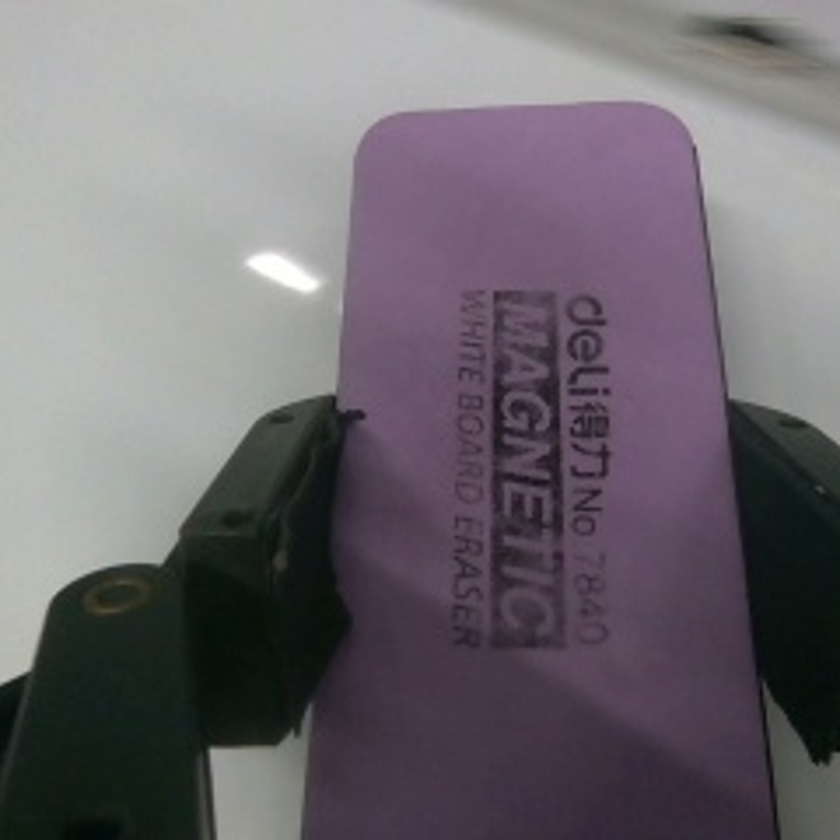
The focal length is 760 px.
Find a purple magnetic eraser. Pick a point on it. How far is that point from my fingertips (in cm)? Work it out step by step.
Where the fingertips would meet: at (510, 463), depth ≈ 11.2 cm
Purple magnetic eraser: at (537, 712), depth ≈ 7.6 cm
Forward = object depth - fingertip depth = 7.6 - 11.2 = -3.6 cm
Right of the fingertips ≈ 0.0 cm
Down from the fingertips ≈ 2.3 cm
Distance = √(forward² + right² + down²) = √((-3.6)² + 0.0² + 2.3²) = 4.3 cm
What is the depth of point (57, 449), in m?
0.131
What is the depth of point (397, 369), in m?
0.090
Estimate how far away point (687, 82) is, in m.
0.148
